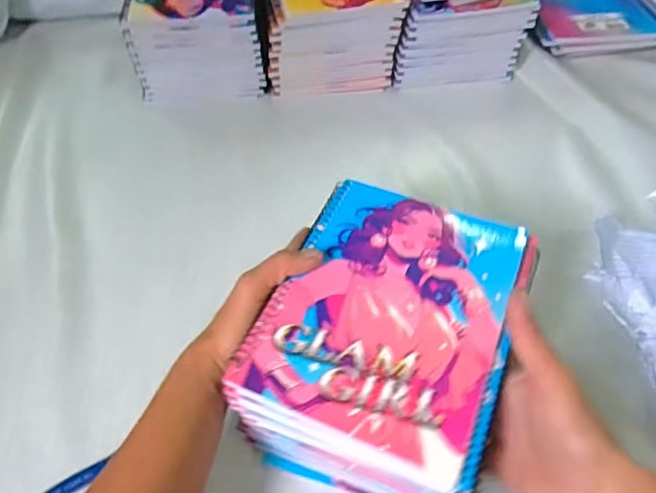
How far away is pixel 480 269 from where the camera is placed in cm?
38.4

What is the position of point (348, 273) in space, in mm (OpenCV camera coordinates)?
(14, 20, 380)

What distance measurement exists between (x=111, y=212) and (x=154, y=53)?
214 mm

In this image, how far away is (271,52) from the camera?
26.15 inches

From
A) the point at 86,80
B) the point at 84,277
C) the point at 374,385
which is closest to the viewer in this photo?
the point at 374,385

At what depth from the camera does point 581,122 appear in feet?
2.190

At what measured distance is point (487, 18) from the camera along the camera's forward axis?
660 mm

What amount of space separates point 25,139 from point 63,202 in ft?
0.405

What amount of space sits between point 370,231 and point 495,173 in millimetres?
267

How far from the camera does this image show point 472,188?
0.600m

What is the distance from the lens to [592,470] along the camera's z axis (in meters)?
0.281

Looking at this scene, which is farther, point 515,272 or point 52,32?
point 52,32

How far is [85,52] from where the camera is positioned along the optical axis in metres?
0.750

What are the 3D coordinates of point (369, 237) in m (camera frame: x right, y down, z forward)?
(0.030, -0.006, 0.402)

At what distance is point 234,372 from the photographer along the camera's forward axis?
331 mm

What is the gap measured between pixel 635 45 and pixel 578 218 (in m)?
0.340

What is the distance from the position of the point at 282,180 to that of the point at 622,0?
22.21 inches

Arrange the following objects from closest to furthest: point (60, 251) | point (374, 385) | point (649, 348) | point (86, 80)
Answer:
point (374, 385)
point (649, 348)
point (60, 251)
point (86, 80)

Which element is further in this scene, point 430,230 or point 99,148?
point 99,148

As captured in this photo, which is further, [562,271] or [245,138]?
[245,138]

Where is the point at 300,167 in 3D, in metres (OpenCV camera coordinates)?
(-0.033, -0.090, 0.618)

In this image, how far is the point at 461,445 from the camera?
30.2 cm

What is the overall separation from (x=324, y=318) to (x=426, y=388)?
3.07 inches
